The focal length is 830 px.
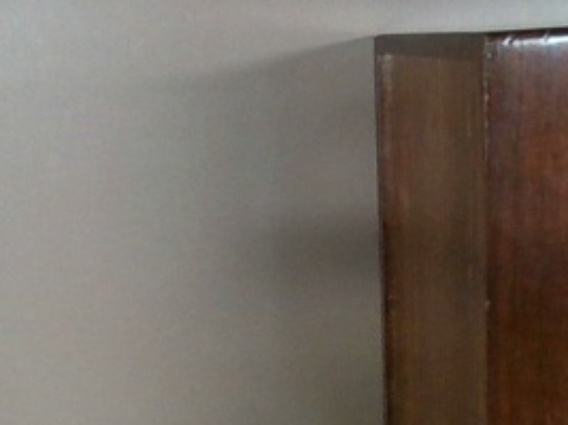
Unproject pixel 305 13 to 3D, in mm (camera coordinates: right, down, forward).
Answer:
(13, -130, 537)

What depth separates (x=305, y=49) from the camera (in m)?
0.542

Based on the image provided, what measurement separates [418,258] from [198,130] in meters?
0.170

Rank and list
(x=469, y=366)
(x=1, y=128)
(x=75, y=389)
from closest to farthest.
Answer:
(x=469, y=366), (x=1, y=128), (x=75, y=389)

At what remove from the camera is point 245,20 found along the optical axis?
1.753 feet

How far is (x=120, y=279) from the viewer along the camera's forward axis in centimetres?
56.1

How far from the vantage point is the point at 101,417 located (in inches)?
22.84

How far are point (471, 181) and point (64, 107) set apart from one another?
285 millimetres

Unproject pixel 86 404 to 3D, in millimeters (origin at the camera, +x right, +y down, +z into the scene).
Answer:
(-141, 136, 577)

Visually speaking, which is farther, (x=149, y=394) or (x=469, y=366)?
(x=149, y=394)

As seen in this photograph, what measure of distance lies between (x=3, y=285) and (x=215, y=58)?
213mm

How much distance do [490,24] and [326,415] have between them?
0.955 ft

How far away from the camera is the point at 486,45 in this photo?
0.342m

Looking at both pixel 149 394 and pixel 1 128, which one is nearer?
pixel 1 128

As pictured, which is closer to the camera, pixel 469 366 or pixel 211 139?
pixel 469 366

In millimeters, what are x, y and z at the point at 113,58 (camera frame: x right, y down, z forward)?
(-112, -101, 531)

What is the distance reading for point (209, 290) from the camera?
0.569 m

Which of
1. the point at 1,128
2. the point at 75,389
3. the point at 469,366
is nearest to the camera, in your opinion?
the point at 469,366

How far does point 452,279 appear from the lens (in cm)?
40.8

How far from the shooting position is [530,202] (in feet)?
1.161

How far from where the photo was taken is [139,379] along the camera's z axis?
0.577 m

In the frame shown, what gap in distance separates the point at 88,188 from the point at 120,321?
9.7 centimetres

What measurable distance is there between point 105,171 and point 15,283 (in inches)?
3.97
